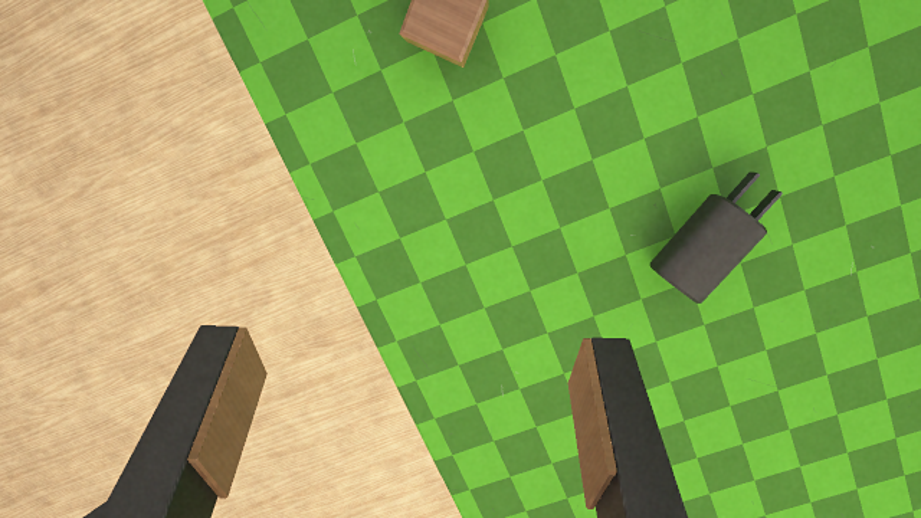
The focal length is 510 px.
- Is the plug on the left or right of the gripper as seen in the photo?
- Right.
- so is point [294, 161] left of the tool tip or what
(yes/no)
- Yes.
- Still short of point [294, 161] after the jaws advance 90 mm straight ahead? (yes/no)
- Yes.
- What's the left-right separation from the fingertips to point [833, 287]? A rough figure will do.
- Right 178 mm.
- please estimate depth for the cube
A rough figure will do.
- 188 mm.
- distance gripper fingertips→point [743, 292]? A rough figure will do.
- 191 mm.
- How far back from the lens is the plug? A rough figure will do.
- 209 mm.
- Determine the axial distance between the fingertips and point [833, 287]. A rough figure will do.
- 97 mm.
